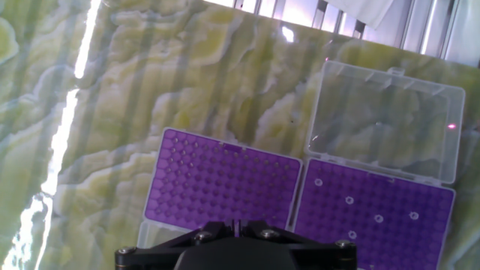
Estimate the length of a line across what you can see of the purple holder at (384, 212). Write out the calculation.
True size ~ 12.1 cm
Opposite edges: (299, 205), (444, 237)
Apparent size = sqrt((444 - 299)**2 + (237 - 205)**2) = 148 px
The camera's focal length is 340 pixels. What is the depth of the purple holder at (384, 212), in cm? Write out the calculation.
Depth = focal length * true size / apparent size = 340 * 12.1 / 148 = 27.8 cm
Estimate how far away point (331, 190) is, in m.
0.28
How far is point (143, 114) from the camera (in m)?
0.34
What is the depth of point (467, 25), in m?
0.32
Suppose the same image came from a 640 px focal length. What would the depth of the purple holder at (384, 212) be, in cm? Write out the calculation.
Depth = focal length * true size / apparent size = 640 * 12.1 / 148 = 52.3 cm
